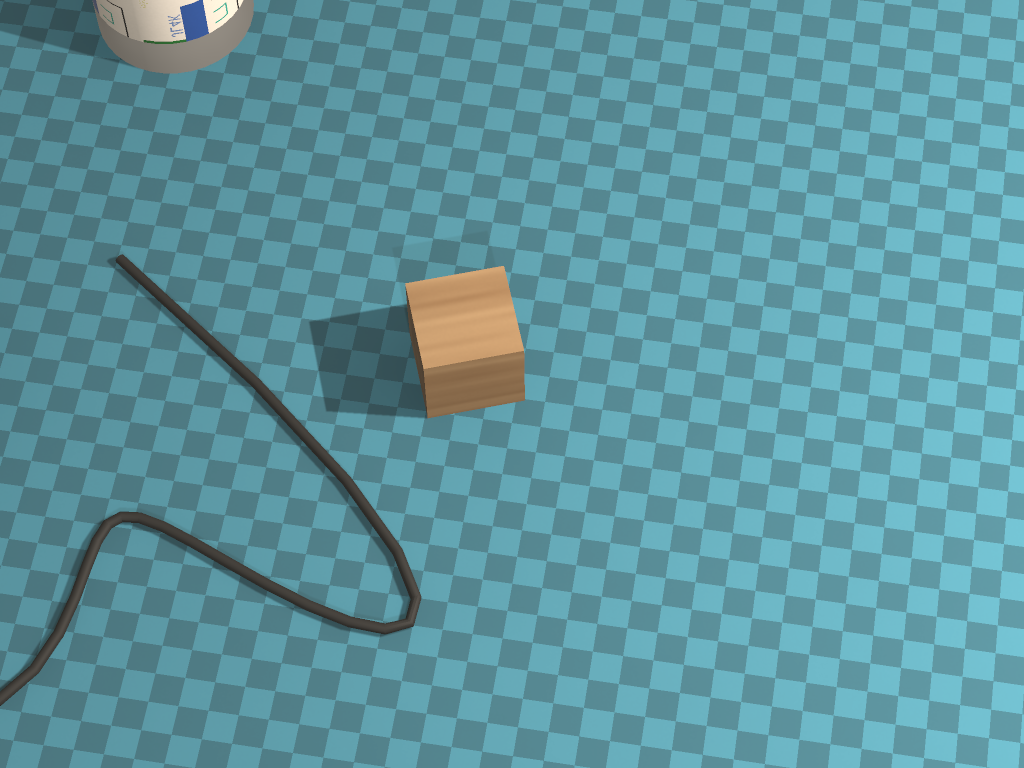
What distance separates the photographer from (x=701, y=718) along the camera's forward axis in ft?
2.250

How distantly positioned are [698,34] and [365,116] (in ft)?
0.351

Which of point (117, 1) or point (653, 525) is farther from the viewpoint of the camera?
point (117, 1)

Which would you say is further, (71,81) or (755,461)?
(71,81)

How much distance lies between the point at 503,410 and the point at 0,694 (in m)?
0.161

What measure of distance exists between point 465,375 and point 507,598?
0.207 feet

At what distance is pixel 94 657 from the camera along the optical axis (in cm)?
69.7

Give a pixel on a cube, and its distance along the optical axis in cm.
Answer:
(466, 341), 71.1 cm

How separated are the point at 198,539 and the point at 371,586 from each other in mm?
50

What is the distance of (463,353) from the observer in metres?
0.709

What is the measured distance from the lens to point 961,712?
27.00 inches

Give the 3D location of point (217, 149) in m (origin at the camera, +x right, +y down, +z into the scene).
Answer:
(-0.089, -0.071, 0.778)

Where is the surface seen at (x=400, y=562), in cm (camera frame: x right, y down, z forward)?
(-3.1, 4.9, 70.6)

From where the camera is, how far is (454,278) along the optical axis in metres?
0.721

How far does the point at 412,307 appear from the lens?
717 millimetres

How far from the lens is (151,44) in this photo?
78.0 cm

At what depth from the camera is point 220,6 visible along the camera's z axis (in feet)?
2.543

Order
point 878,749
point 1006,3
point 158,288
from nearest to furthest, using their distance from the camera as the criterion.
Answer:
point 878,749 < point 158,288 < point 1006,3
